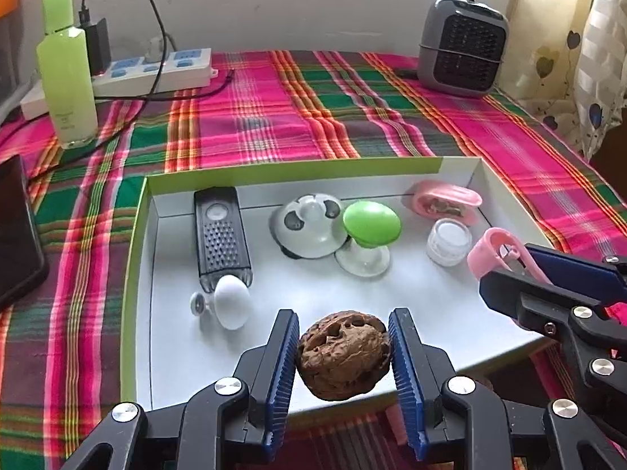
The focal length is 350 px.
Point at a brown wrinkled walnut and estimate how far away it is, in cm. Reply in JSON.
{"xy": [346, 354], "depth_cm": 9.7}
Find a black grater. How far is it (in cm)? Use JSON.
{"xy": [221, 236], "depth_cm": 17.7}
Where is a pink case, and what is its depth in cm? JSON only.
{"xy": [442, 200], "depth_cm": 23.0}
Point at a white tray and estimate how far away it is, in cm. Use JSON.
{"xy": [462, 333], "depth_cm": 18.4}
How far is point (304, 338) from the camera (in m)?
0.107
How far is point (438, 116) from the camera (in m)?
0.373
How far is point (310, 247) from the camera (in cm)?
20.0
